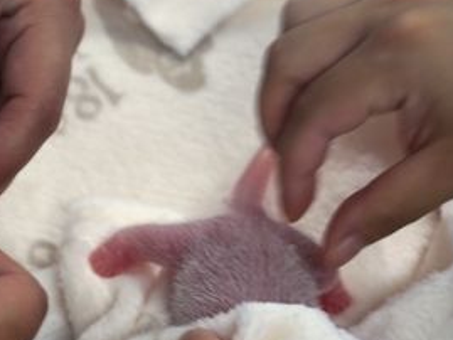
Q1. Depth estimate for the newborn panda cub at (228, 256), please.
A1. I'd say 79.1 cm.

